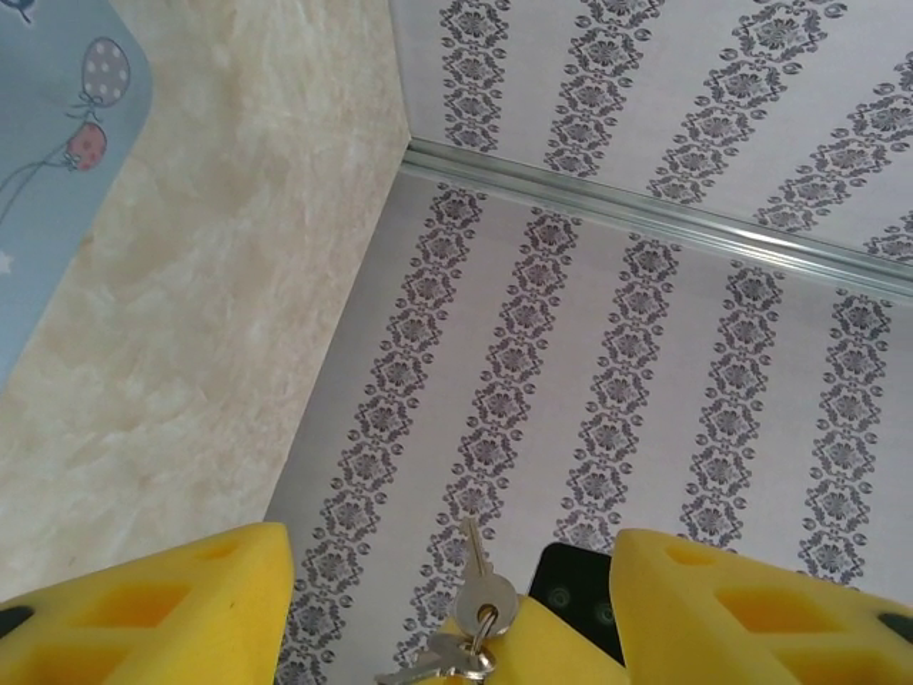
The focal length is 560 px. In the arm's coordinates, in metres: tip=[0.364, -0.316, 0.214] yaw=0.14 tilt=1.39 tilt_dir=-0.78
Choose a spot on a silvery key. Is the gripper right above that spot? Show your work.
Silvery key: at (480, 571)
Spot straight below the gripper: left of the image
Gap right in the image ≈ -0.006 m (as if seen from straight overhead; perspective puts the point's pixel right of the landing spot)
Gap up in the image ≈ -0.035 m
Image right, in the arm's axes = (cos(yaw), sin(yaw)) = (cos(0.14), sin(0.14)) = (0.990, 0.140)
Image up, in the arm's axes = (-sin(yaw), cos(yaw)) = (-0.140, 0.990)
Move = gap right · image right + gap up · image up = -0.006 · (0.990, 0.140) + (-0.035) · (-0.140, 0.990) = (-0.001, -0.035) m
Target = tip + move = (0.364, -0.316) + (-0.001, -0.035) = (0.363, -0.351) m
Length of the move = √((-0.001)² + (-0.035)²) = 0.035 m
Lined up (within 0.02 m)? 0.035 ≥ 0.02, so no
